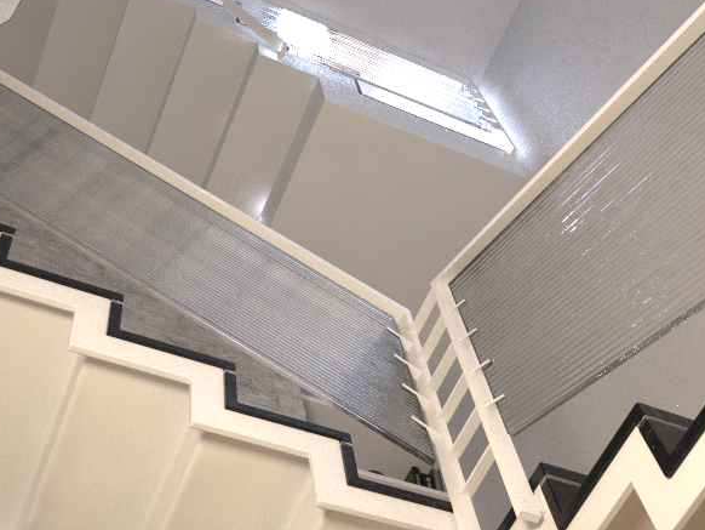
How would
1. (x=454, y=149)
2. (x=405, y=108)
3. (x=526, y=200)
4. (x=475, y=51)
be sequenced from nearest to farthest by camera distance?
(x=526, y=200) < (x=454, y=149) < (x=475, y=51) < (x=405, y=108)

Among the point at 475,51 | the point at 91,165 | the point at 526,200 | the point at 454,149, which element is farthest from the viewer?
the point at 475,51

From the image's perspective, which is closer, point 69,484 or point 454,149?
point 69,484

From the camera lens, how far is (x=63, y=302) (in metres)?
2.62

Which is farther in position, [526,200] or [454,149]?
[454,149]

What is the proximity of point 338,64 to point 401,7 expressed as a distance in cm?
86

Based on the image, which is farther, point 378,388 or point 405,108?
point 405,108

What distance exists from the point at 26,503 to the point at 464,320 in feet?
4.27

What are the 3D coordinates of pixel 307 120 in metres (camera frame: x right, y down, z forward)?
(-0.20, -0.65, 4.96)

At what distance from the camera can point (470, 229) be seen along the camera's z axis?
16.9ft

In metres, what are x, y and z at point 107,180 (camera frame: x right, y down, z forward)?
(-0.72, -0.24, 3.19)

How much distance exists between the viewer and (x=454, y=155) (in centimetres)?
495

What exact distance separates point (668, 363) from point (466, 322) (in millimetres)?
1072

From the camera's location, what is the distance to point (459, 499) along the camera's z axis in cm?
249

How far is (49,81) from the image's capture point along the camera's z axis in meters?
5.39

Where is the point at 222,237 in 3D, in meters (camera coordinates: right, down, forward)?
(-0.38, -0.08, 3.18)

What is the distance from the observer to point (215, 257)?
3.05 meters

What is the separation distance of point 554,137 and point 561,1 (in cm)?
83

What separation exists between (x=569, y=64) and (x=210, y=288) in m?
2.72

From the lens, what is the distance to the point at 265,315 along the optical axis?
288 cm

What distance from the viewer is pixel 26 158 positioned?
3093 millimetres

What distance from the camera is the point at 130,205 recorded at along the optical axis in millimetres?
3110

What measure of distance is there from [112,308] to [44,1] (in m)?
3.17
